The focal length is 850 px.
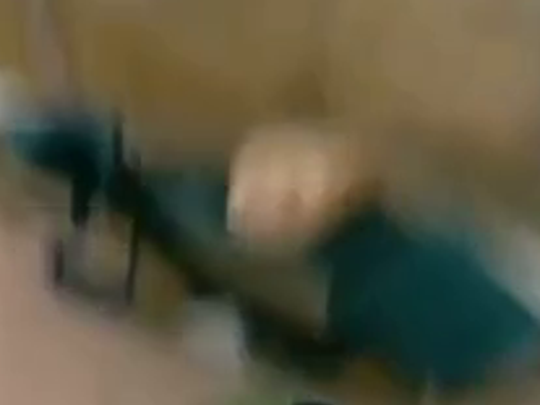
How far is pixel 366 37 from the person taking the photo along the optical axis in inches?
10.12

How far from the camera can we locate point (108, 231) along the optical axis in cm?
20.9

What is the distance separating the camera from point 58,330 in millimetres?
290

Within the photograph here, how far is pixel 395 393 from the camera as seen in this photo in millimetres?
283

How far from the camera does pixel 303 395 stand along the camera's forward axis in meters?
0.282

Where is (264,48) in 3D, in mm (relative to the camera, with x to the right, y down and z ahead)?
(-3, -45, 263)

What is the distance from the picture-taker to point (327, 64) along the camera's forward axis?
26.7 cm

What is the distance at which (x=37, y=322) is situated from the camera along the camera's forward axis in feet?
0.958

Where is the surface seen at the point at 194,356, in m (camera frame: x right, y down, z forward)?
(-0.026, 0.052, 0.287)

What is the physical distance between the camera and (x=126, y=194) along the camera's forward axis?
0.650 feet

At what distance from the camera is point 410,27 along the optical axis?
9.88 inches
